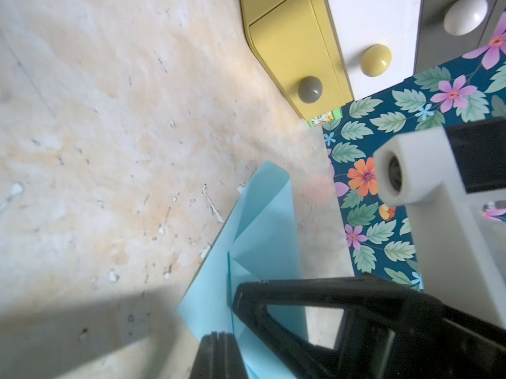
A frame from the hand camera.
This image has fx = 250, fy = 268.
Where's the paper at (254, 251) relative to the claw, left or right?
=> Right.
How much reach is still needed along the approach axis to get level with the paper at (254, 251)?
=> 5.6 centimeters.
